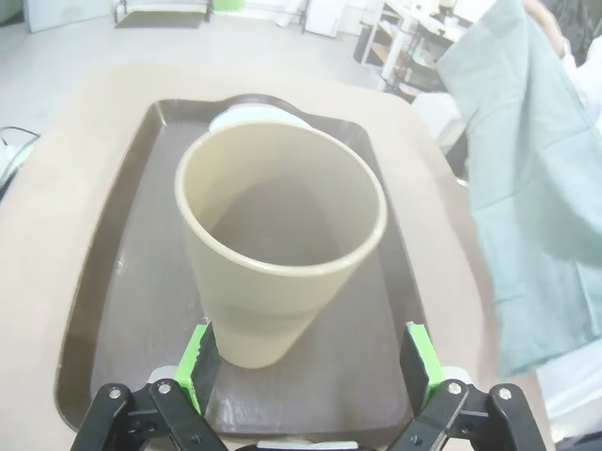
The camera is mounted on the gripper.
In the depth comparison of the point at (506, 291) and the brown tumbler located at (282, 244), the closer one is the brown tumbler located at (282, 244).
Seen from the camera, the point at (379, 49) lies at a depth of 267.3cm.
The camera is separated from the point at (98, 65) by 204.5cm.
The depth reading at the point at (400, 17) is 245.1cm.
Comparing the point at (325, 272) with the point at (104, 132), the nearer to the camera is the point at (325, 272).
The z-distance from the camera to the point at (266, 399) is 22.3cm.
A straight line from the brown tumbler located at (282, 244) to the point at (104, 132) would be 31.3cm long.
